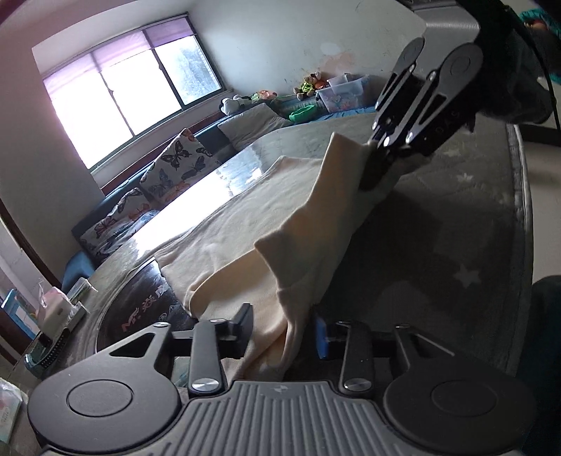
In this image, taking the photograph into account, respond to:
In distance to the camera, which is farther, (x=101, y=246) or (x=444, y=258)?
(x=101, y=246)

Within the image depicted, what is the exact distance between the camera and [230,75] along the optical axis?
2.847 meters

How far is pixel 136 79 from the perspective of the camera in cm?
226.2

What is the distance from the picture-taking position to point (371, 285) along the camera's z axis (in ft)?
0.607

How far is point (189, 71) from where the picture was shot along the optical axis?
2.686 m

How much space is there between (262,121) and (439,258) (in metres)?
2.511

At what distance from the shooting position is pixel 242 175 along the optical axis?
542 millimetres

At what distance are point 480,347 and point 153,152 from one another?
2.725 metres

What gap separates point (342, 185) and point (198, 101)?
11.154 feet

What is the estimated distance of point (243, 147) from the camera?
7.361 feet

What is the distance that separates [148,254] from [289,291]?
37.0cm

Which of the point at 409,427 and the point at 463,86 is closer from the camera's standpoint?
the point at 409,427

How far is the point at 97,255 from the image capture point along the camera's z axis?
1.525 meters

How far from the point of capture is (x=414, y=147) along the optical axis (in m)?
0.141

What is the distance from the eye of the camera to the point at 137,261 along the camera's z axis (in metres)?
0.429

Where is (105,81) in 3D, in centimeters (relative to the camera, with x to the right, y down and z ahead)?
(-201.4, -189.3, 201.3)

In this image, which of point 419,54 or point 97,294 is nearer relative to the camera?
point 419,54

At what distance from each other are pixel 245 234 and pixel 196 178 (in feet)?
6.203

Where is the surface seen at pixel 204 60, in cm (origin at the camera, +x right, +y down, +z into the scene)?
(-105.0, -251.2, 275.8)

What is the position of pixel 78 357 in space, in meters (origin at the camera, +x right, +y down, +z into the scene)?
(-0.297, 0.161, 0.269)

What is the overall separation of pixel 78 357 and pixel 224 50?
3.531m

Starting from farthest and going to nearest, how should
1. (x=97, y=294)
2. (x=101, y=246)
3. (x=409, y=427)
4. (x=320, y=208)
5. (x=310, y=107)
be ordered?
(x=310, y=107) → (x=101, y=246) → (x=97, y=294) → (x=320, y=208) → (x=409, y=427)

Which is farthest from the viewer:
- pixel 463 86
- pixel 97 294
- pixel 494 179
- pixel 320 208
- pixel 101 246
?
pixel 101 246
